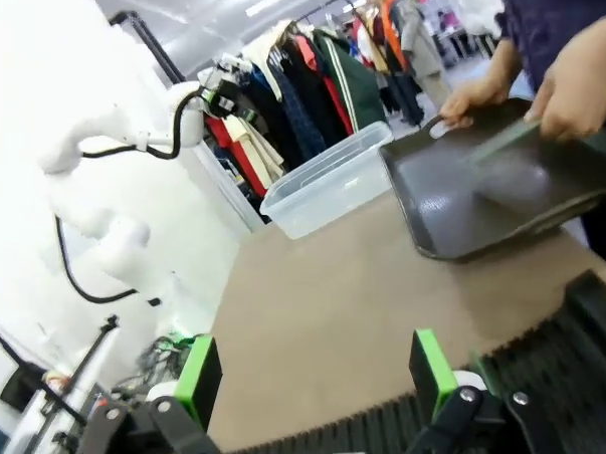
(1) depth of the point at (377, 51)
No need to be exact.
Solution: approx. 3464mm
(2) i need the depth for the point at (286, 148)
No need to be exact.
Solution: approx. 2004mm
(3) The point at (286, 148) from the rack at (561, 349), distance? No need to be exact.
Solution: approx. 1876mm
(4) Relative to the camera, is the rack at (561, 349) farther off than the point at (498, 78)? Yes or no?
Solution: no
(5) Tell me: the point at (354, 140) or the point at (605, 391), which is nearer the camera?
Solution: the point at (605, 391)
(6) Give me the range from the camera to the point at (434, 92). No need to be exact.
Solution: approx. 2964mm
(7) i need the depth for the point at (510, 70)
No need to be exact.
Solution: approx. 517mm
